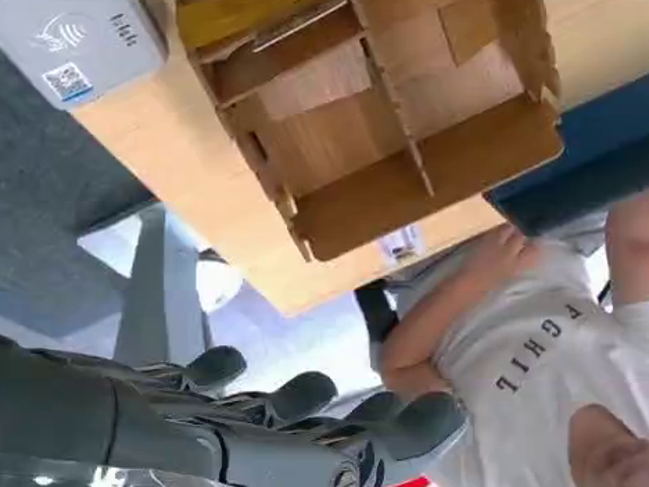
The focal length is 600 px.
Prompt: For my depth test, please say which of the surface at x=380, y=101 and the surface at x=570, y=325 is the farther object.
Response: The surface at x=570, y=325.

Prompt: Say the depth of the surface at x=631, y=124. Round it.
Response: 65 cm.

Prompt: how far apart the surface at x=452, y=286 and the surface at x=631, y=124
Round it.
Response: 44 cm.

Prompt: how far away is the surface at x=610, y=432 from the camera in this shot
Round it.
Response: 84 cm.

